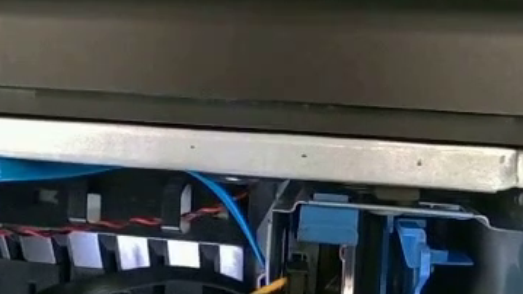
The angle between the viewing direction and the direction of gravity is 6°.
